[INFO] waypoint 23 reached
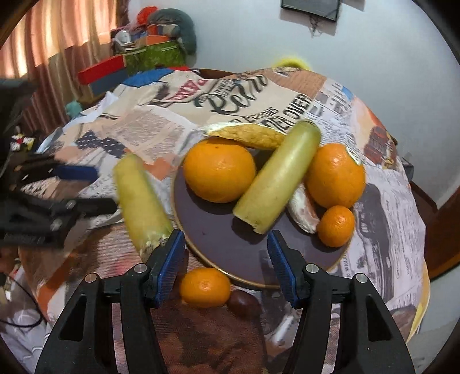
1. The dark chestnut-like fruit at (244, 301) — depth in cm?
Approximately 10.6 centimeters.
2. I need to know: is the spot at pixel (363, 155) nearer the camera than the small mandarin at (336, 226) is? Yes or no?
No.
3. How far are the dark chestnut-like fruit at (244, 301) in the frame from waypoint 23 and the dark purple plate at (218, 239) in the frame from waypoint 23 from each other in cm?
Approximately 5.8 centimeters.
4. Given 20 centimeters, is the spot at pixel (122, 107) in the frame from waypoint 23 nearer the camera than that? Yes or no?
No.
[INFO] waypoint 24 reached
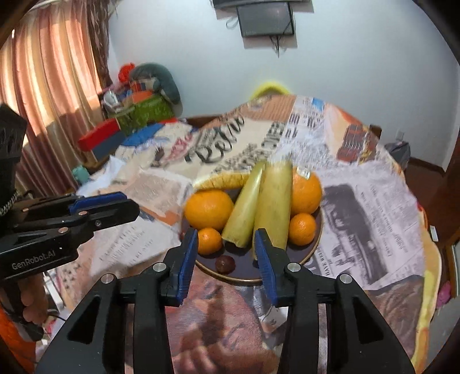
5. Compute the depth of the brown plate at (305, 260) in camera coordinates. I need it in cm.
Approximately 16.9 centimeters.
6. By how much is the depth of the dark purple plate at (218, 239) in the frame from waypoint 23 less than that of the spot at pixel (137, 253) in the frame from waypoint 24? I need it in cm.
7.2 centimeters.
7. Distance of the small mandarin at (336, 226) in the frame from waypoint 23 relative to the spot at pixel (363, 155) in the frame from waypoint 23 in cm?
Approximately 23.9 centimeters.
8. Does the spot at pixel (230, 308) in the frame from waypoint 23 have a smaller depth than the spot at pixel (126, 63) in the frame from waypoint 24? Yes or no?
Yes.
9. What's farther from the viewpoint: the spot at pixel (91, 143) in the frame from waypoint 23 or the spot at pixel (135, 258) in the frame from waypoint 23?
The spot at pixel (91, 143) in the frame from waypoint 23.
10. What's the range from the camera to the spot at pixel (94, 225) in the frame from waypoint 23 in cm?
Approximately 13.6 centimeters.
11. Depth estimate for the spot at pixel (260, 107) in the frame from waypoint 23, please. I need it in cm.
Approximately 34.8 centimeters.
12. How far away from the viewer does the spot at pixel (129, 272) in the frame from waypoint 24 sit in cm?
Approximately 19.4 centimeters.
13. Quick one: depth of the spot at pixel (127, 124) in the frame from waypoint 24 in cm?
Approximately 140.3 centimeters.
